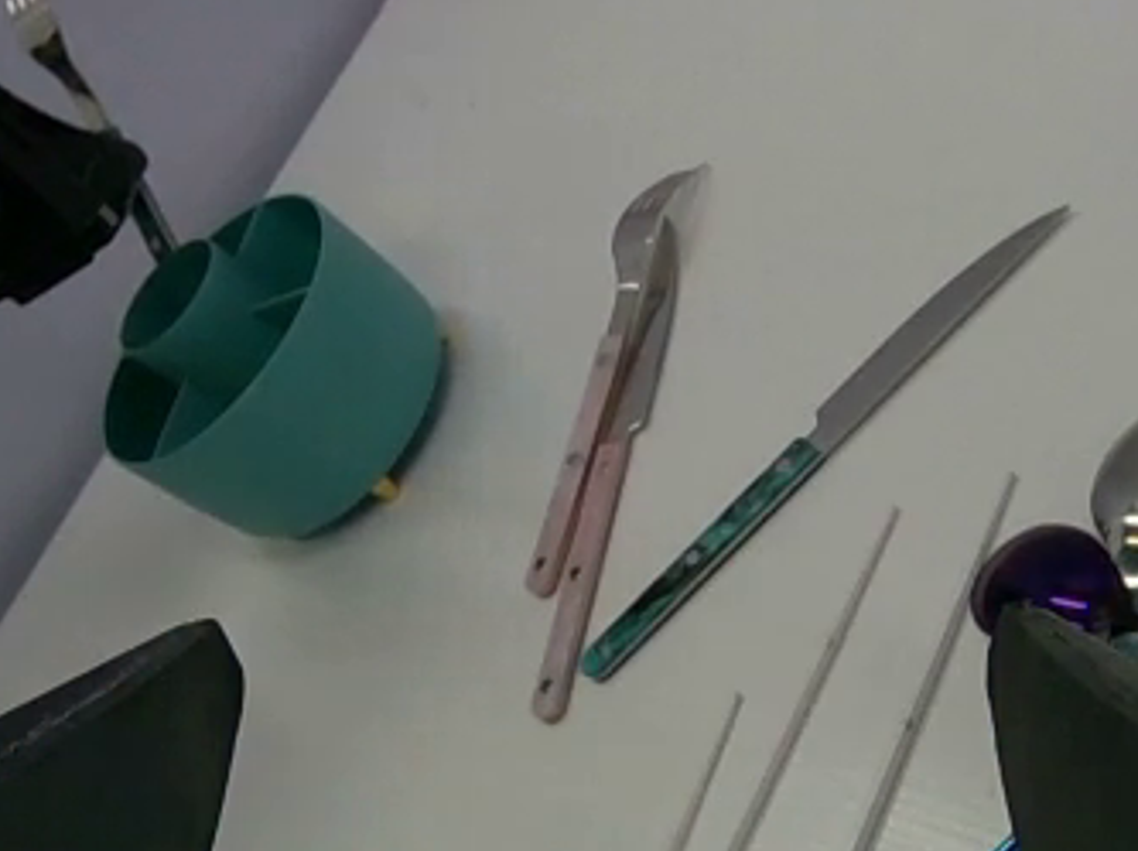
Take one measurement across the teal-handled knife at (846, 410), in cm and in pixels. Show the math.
True size ~ 22.5 cm
Edge pixels: (584, 673), (1041, 216)
Apparent size = sqrt((1041 - 584)**2 + (673 - 216)**2) = 646 px
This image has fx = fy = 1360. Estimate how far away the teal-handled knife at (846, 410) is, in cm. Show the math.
Distance = focal length * true size / apparent size = 1360 * 22.5 / 646 = 47.4 cm
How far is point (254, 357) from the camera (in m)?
0.64
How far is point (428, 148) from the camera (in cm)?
78.0
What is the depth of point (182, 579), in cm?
69.7
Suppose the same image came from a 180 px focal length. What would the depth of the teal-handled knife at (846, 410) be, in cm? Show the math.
Distance = focal length * true size / apparent size = 180 * 22.5 / 646 = 6.3 cm
